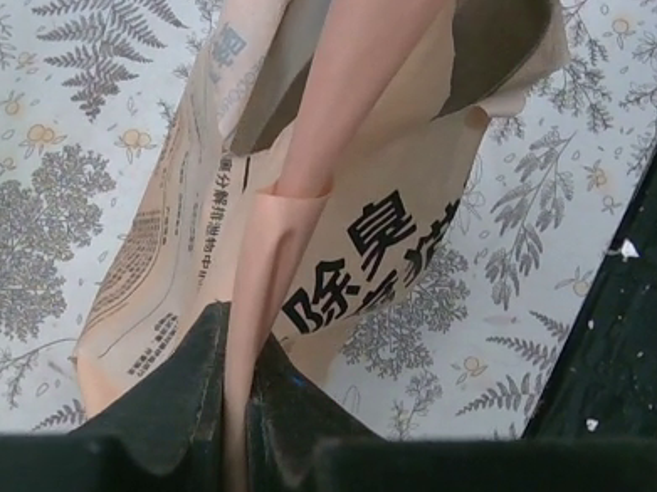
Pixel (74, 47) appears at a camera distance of 39.6 centimetres.
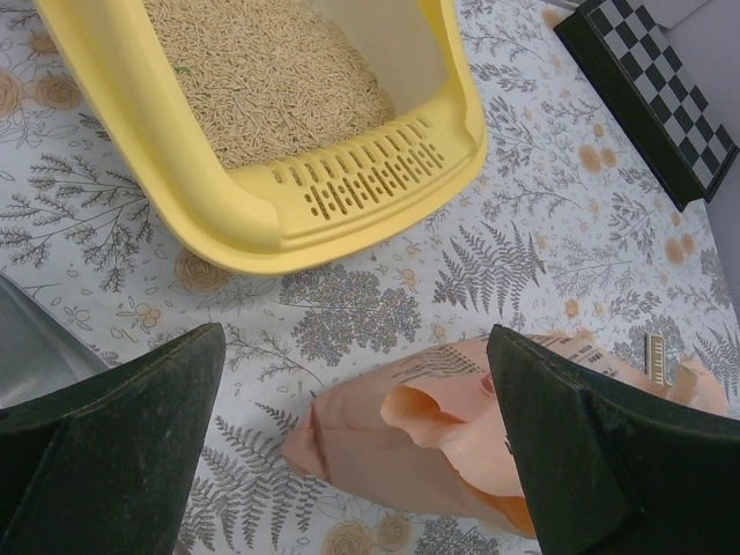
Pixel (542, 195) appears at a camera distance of 52.1 centimetres.
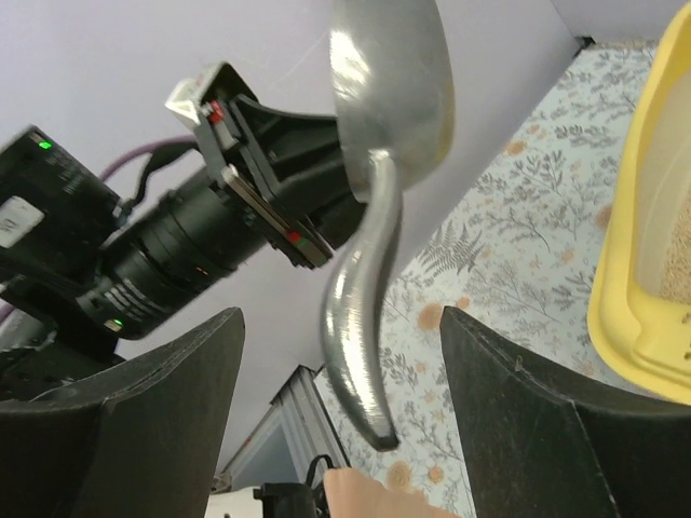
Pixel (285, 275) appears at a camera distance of 70.1 centimetres.
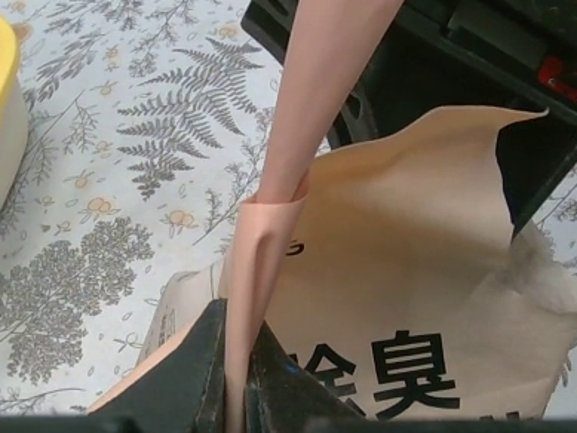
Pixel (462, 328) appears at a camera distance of 15.7 centimetres.
